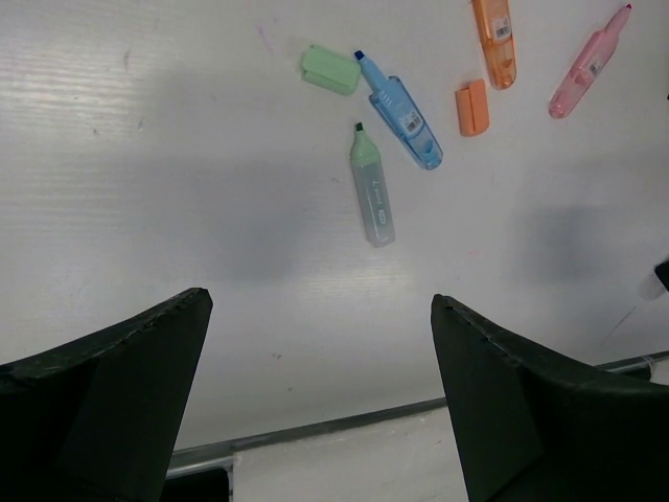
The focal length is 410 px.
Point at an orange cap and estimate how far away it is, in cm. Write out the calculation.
Pixel: (473, 99)
Endpoints: (469, 84), (476, 134)
Apparent size = √((476 − 469)² + (134 − 84)²) = 50 px
Actual size ≈ 4.0 cm
Depth = focal length × actual size / apparent size = 410 × 4.0 / 50 = 32.8 cm
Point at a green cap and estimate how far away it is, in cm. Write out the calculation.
Pixel: (328, 70)
Endpoints: (302, 59), (358, 81)
Apparent size = √((358 − 302)² + (81 − 59)²) = 60 px
Actual size ≈ 4.2 cm
Depth = focal length × actual size / apparent size = 410 × 4.2 / 60 = 28.7 cm
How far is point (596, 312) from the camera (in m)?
0.519
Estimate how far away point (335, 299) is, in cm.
36.4
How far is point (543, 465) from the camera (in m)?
0.071
